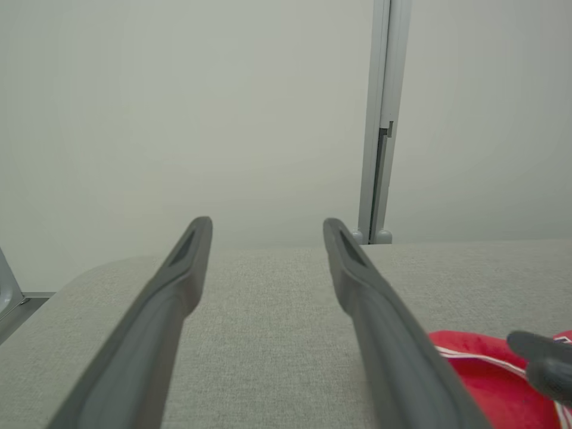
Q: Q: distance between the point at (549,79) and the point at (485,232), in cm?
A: 35.8
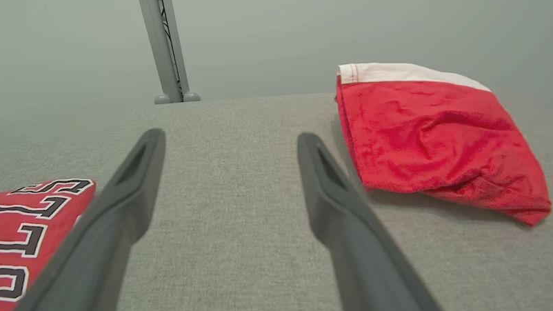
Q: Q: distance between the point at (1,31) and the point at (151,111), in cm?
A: 52.3
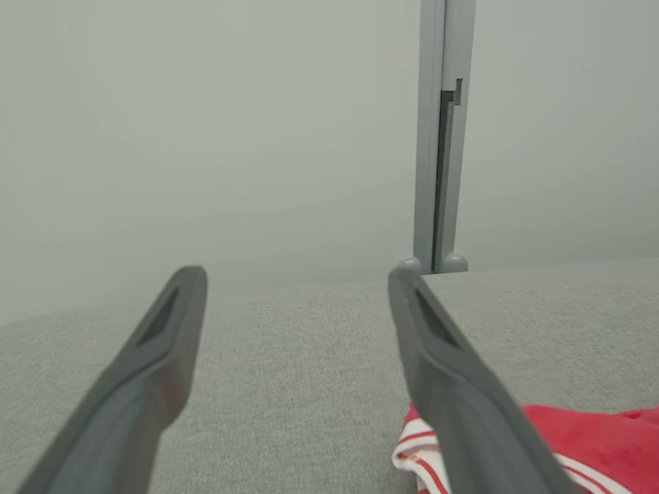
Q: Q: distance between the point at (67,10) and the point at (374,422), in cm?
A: 62.0
